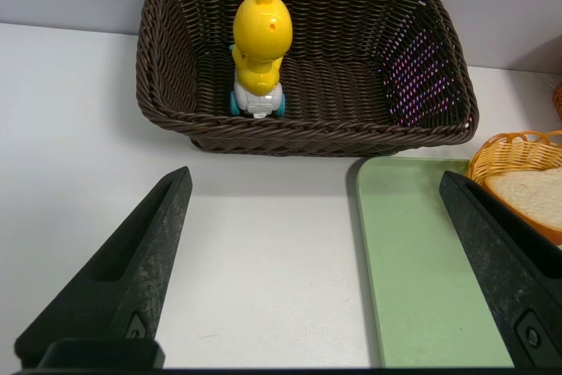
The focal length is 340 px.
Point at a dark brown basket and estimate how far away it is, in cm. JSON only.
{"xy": [375, 79], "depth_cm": 42.2}
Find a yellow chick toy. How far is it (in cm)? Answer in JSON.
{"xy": [262, 21], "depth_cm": 27.7}
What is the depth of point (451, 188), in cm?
11.5
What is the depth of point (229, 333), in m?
0.287
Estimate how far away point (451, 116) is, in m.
0.319
